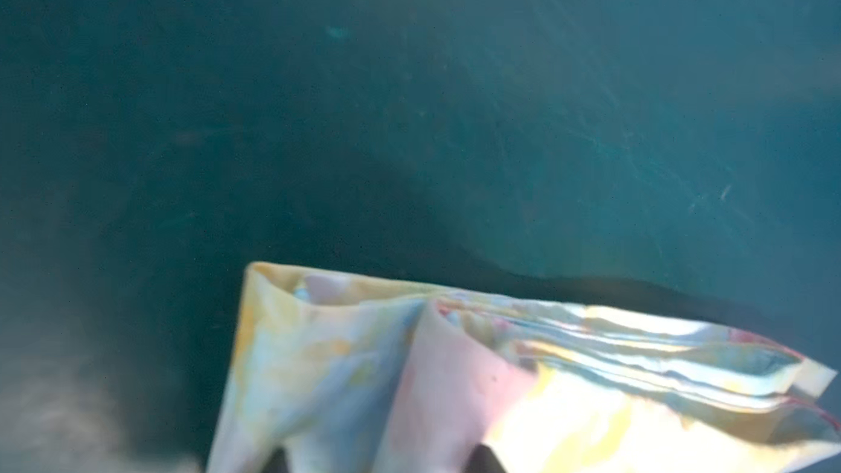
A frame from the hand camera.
the cloth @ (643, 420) depth along approach from the fingertips:
1 inch.
fingertip-to-cloth lateral offset:
Right 3 inches.
